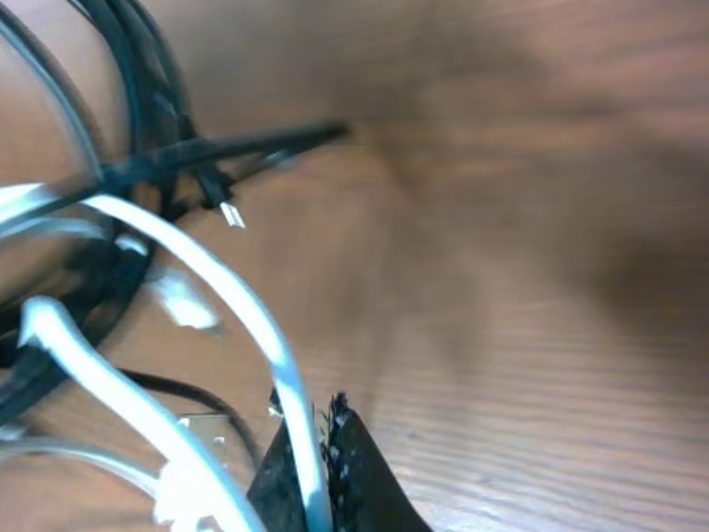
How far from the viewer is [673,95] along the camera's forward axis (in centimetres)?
20.8

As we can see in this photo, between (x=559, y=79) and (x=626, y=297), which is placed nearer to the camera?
(x=626, y=297)

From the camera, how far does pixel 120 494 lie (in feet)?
0.924

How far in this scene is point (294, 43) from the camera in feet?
1.016

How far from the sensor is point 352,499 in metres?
0.066

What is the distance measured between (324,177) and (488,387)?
134mm

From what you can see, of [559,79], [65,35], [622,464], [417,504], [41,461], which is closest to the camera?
[622,464]

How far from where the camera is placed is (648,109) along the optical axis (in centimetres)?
21.0

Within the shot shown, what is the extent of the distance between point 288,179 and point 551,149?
0.441 feet

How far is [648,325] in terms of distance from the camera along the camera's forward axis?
19.1cm

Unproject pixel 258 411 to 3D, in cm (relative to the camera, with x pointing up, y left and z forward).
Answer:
(-7.3, 4.9, 25.5)

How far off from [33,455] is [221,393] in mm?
168

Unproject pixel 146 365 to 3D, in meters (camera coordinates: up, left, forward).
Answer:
(-0.060, 0.126, 0.298)

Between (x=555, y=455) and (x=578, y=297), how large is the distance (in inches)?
2.34

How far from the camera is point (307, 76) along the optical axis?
0.977 ft

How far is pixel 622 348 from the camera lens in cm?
19.3

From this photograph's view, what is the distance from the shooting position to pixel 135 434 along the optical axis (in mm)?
288

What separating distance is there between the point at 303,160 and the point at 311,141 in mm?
11

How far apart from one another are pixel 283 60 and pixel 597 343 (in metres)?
0.233

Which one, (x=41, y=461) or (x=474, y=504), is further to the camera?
(x=41, y=461)

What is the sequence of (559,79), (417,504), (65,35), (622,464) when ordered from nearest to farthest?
(622,464) < (417,504) < (559,79) < (65,35)

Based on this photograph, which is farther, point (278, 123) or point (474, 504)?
point (278, 123)

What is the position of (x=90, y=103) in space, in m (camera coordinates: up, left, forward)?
(0.133, 0.215, 0.399)
